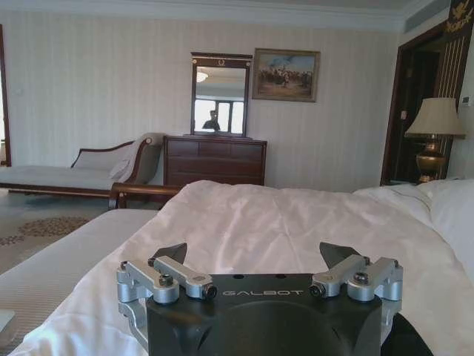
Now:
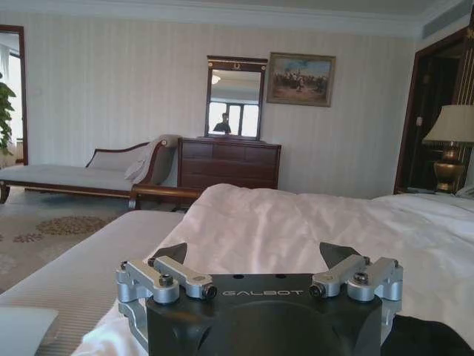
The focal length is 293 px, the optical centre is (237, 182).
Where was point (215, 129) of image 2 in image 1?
[203, 126]
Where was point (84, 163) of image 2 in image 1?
[69, 163]
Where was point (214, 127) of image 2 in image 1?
[203, 125]
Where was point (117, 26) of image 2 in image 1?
[99, 23]
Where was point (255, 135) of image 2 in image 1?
[241, 131]
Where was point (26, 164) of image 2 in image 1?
[9, 165]
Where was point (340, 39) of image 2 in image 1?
[324, 34]
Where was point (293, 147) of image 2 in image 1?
[279, 143]
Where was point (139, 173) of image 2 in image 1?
[124, 172]
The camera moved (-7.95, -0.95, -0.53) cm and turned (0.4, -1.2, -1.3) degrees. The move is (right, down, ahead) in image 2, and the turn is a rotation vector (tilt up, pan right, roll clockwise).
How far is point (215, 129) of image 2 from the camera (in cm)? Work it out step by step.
Match in image 1: (203, 126)
Lens distortion: small
Corrected for the turn = (203, 126) rotated by (-0.4, 1.2, 1.3) degrees = (210, 128)
Shift in x = 210 - 215 = -5 px, too small to triangulate
Depth ~ 368.9 cm
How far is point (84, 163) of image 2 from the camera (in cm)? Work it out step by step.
Match in image 1: (69, 163)
Lens distortion: small
Corrected for the turn = (69, 163) rotated by (-0.4, 1.2, 1.3) degrees = (78, 162)
Shift in x = 78 - 84 = -6 px, too small to triangulate
Depth ~ 383.9 cm
